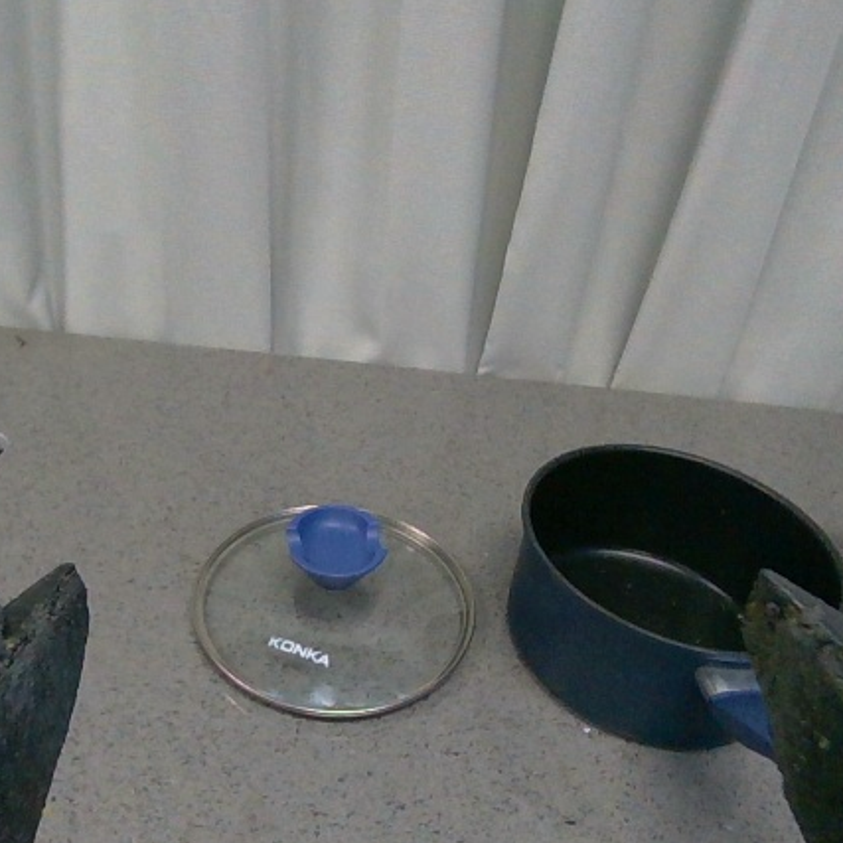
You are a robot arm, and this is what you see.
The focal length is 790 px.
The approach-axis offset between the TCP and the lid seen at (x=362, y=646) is 258 millimetres.
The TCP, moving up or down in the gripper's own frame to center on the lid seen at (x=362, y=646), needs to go 257 millimetres down.
